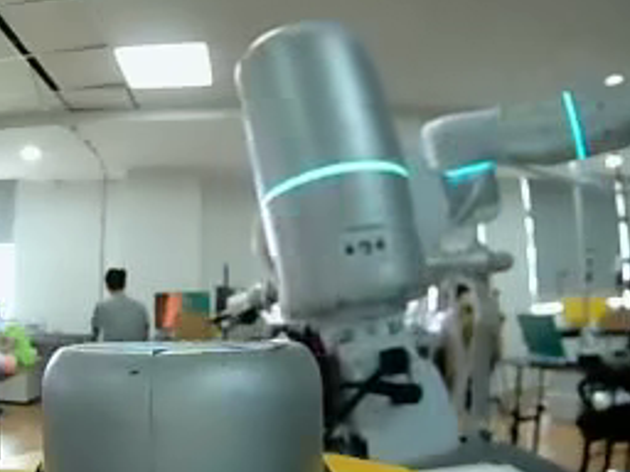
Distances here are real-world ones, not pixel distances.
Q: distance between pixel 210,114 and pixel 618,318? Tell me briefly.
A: It's about 12.9 ft.
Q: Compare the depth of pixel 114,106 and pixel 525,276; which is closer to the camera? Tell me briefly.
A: Pixel 114,106 is closer.
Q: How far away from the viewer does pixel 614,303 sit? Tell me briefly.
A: It's 14.3 ft away.
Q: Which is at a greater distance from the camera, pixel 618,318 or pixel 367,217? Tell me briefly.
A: I think pixel 618,318.
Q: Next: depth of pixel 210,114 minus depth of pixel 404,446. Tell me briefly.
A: by 12.0 ft
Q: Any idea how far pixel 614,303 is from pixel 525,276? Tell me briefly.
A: They're about 3.4 ft apart.
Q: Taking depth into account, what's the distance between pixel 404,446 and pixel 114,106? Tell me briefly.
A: About 13.3 ft apart.
